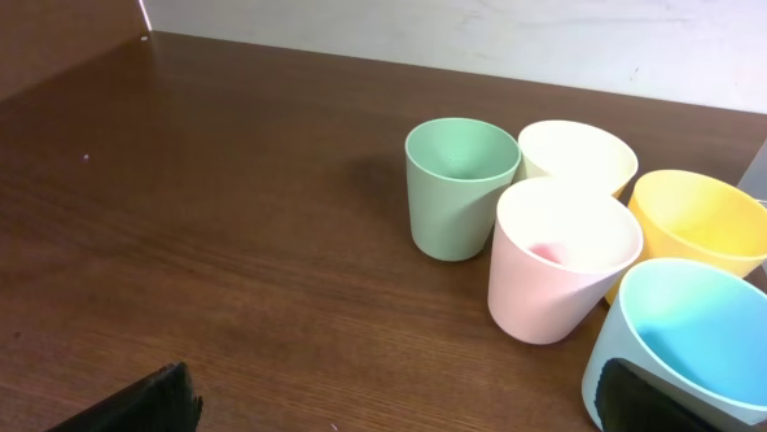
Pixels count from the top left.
1. The soft pink plastic cup at (569,232) is fixed in place; which horizontal direction should the round blue plastic cup at (695,324) be shifted to reach it? Format: JSON
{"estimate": "left"}
2. is the gripper left of the green cup at (461,151)? Format: JSON
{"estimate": true}
3. Assess: does a 200 mm forward motion of the gripper leave the fingertips short of the round blue plastic cup at (695,324)? Format: JSON
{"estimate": false}
4. Measured from the soft pink plastic cup at (569,232), is the green cup at (461,151) up or down in the camera frame? Format: JSON
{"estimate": "up"}
5. Picture-wise, does getting the round blue plastic cup at (695,324) to the soft pink plastic cup at (569,232) require moving it down or up? Format: JSON
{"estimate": "up"}
